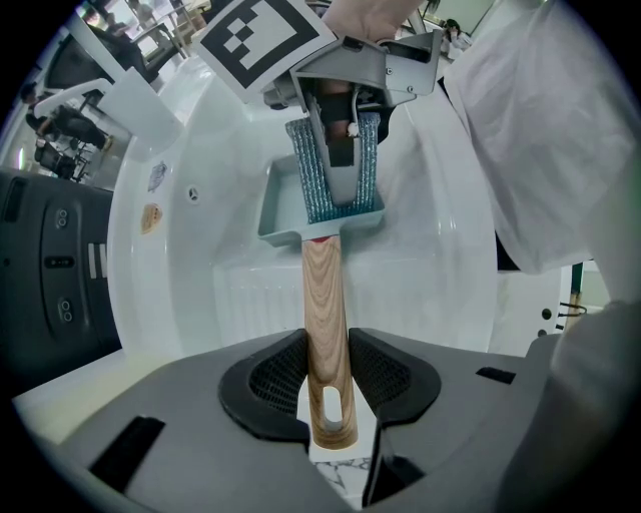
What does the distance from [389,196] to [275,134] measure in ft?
0.866

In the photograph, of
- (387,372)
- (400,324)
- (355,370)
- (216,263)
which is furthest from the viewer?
(216,263)

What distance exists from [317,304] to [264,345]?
0.149ft

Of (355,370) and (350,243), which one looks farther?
(350,243)

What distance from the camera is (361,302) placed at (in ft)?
0.499

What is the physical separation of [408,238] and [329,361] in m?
0.145

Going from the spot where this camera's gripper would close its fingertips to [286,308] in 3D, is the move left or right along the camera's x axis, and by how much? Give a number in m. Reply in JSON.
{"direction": "left", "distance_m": 0.051}

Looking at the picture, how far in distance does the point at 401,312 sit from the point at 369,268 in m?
0.058

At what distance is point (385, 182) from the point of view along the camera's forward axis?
0.569ft

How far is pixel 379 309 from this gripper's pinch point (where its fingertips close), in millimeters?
62

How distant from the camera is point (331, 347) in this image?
0.304 feet

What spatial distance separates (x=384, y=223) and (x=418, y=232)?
0.135 feet

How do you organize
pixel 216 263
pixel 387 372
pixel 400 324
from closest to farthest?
pixel 387 372 → pixel 400 324 → pixel 216 263

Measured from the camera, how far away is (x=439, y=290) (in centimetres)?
14.2

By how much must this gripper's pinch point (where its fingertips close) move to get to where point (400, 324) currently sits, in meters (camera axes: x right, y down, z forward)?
(0.072, 0.018, 0.032)

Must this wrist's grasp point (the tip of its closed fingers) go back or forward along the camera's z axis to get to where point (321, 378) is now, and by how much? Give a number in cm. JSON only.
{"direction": "back", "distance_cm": 2.6}

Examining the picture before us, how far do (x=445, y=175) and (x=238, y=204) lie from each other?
33.2 centimetres

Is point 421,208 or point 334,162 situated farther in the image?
point 421,208

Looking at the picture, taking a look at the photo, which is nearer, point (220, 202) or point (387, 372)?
point (387, 372)

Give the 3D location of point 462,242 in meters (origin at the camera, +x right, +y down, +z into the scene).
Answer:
(0.162, -0.016, 0.142)

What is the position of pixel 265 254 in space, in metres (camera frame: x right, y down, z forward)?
(-0.072, -0.002, 0.181)

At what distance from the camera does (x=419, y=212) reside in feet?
0.525

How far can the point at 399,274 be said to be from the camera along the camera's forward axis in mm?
152

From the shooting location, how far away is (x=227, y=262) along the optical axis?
190mm

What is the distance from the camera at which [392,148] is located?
0.180m

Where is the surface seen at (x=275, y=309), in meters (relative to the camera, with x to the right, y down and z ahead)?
(-0.057, 0.062, 0.168)

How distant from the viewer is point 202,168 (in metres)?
0.163
